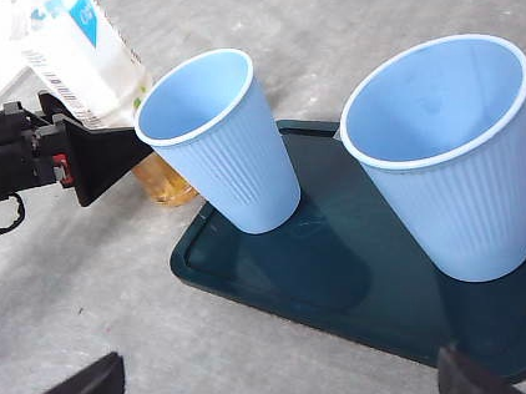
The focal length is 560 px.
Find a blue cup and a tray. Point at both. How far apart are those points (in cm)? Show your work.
Blue cup: at (435, 124), depth: about 29.2 cm
Tray: at (340, 269), depth: about 34.9 cm
Gap in the image plane: about 9.0 cm
Depth gap = 34.9 - 29.2 = 5.7 cm
Straight-line distance = sqrt(gap in the image plane^2 + depth gap^2) = sqrt(9.0^2 + 5.7^2) = 10.7 cm
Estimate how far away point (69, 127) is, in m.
0.385
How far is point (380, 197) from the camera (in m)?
0.370
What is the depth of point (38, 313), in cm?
46.9
